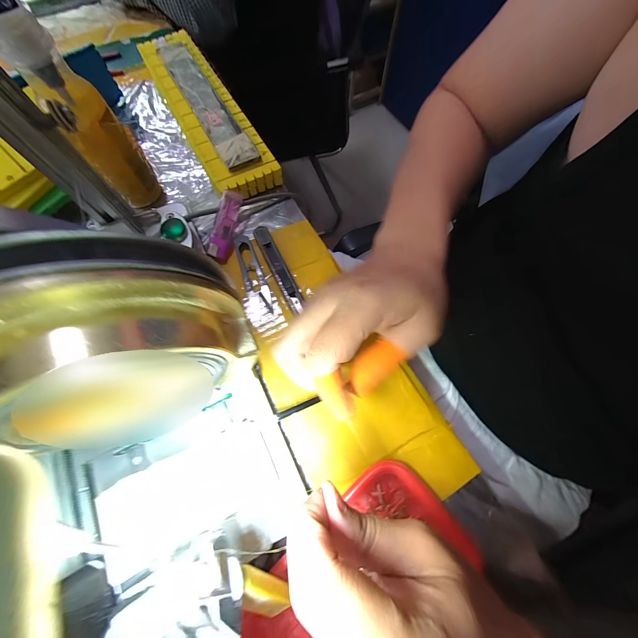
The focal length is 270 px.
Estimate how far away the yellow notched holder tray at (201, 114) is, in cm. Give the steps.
Edge pixels: (153, 40), (260, 194)
True size ~ 26.0 cm
Size in pixels = sqrt((260 - 153)**2 + (194 - 40)**2) = 188 px
Depth = focal length * true size / size in pixels = 270 * 26.0 / 188 = 37.3 cm
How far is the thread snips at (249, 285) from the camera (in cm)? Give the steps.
Edge pixels: (241, 234), (267, 313)
True size ~ 9.1 cm
Size in pixels = sqrt((267 - 241)**2 + (313 - 234)**2) = 83 px
Depth = focal length * true size / size in pixels = 270 * 9.1 / 83 = 29.6 cm
